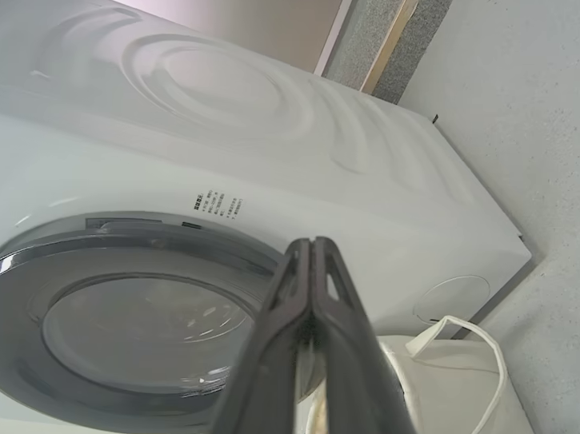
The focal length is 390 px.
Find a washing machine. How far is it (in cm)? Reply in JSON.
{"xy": [86, 162], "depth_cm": 38.5}
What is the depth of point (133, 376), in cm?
64.1
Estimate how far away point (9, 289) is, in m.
0.44
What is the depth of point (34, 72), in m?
0.42
